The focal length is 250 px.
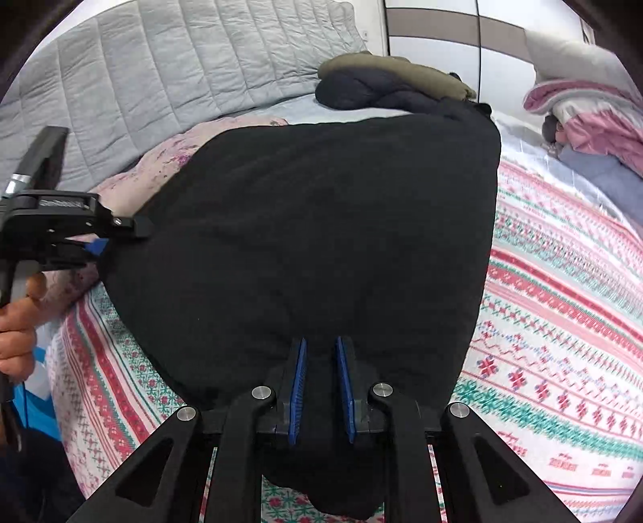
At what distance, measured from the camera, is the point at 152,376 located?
0.149 meters

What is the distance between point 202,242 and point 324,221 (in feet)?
0.267

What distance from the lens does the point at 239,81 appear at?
58.5 cm

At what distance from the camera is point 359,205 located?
14.4cm

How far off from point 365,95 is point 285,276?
74.4 centimetres

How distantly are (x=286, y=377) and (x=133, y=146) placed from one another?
0.705 meters

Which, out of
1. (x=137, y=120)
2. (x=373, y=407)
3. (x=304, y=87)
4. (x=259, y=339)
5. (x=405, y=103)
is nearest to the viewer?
(x=373, y=407)

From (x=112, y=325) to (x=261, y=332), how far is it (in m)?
0.193

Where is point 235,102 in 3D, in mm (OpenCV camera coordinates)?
(-280, -569, 608)

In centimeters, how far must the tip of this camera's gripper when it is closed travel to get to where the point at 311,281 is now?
3.7

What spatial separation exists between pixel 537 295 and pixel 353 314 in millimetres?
209

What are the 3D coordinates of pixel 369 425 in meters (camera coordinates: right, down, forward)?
(0.014, 0.044, 0.066)

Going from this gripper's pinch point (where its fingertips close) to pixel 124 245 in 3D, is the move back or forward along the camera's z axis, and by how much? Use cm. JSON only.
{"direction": "forward", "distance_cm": 3.0}

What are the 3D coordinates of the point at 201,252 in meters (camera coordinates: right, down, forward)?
(-0.077, -0.019, 0.145)

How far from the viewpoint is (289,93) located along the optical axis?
0.747 metres

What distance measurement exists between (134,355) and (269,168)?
0.194m

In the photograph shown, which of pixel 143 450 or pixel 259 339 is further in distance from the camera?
pixel 259 339

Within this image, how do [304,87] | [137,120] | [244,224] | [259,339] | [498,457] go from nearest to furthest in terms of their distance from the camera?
1. [498,457]
2. [259,339]
3. [244,224]
4. [137,120]
5. [304,87]

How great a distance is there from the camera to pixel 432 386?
3.80 inches

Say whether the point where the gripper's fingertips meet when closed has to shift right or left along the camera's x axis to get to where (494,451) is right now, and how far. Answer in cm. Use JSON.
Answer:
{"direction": "right", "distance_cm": 4.7}

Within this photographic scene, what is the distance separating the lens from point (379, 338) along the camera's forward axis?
0.110m

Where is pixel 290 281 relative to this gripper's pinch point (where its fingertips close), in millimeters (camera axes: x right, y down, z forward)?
(-18, -37, 2)

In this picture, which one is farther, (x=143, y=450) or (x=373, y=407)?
(x=373, y=407)

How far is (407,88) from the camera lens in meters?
0.552

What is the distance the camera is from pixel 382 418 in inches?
2.71

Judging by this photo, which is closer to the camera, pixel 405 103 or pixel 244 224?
pixel 244 224

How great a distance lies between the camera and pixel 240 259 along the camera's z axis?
140mm
